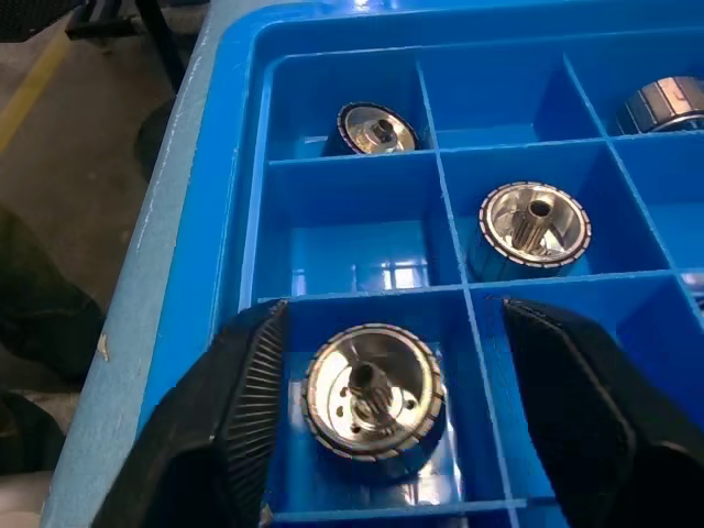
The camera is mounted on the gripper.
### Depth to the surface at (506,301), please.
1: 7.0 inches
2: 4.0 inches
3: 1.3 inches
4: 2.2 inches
2

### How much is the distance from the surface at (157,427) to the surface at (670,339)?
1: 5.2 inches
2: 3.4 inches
1

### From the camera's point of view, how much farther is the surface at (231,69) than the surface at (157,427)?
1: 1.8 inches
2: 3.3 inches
2

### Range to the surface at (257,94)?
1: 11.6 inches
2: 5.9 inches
2

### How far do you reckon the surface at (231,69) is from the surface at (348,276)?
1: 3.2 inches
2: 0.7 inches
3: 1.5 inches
1

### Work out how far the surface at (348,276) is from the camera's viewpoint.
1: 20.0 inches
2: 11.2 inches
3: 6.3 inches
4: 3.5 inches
3

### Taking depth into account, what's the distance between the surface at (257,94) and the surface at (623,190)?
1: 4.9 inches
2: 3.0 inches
1

